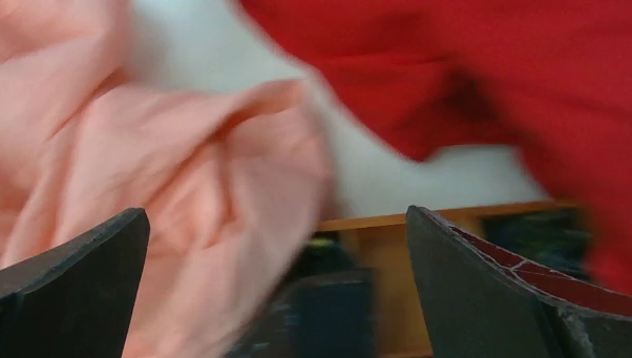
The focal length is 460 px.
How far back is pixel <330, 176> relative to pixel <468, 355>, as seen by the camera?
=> 9.9 inches
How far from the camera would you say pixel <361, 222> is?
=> 12.2 inches
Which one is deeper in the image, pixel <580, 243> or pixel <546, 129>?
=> Pixel <580, 243>
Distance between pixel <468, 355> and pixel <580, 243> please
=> 9.1 inches
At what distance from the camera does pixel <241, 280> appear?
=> 10.3 inches
